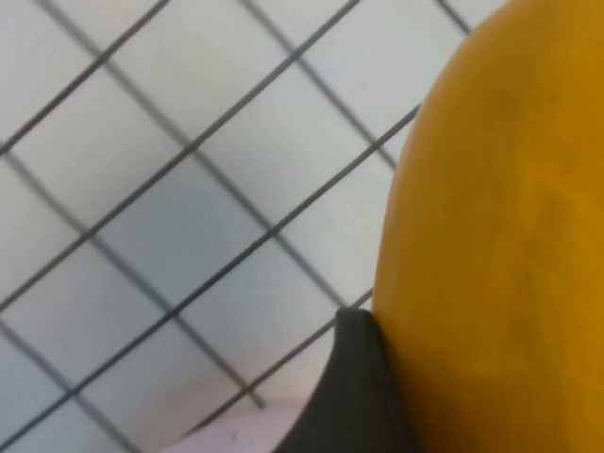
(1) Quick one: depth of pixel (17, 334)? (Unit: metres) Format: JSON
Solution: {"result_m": 0.211}
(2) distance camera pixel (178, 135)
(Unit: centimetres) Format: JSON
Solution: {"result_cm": 20.0}
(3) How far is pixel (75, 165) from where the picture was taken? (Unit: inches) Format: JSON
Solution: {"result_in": 7.9}
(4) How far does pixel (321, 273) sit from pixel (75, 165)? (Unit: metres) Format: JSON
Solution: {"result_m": 0.095}
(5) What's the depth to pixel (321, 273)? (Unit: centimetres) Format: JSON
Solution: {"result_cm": 20.8}
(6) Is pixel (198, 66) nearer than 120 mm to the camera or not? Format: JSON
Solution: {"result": false}
